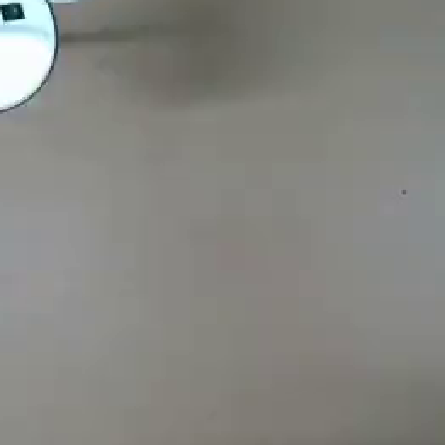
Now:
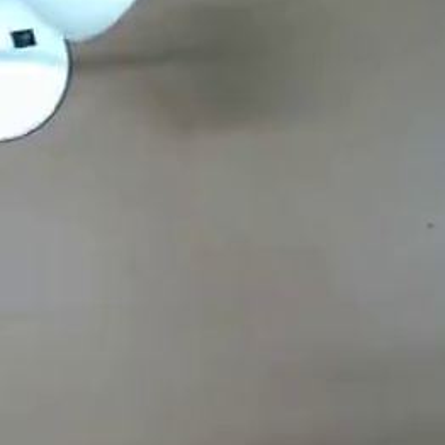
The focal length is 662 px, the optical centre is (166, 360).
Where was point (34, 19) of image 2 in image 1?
out of view
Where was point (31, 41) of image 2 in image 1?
[19, 15]
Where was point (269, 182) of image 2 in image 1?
[249, 151]
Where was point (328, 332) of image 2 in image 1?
[307, 294]
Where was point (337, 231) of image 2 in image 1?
[315, 198]
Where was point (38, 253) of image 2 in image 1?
[28, 221]
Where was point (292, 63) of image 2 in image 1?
[271, 37]
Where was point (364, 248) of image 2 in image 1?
[341, 214]
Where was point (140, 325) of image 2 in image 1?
[127, 289]
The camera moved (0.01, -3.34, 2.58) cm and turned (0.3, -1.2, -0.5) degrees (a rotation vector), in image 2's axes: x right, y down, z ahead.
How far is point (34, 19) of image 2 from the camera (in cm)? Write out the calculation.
Same point in image 1: out of view, so can't triangulate
Estimated depth ≈ 58.8 cm
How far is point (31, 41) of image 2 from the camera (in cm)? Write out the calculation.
Same point in image 1: (19, 15)
Lens distortion: too large to triangulate
Estimated depth ≈ 58.8 cm
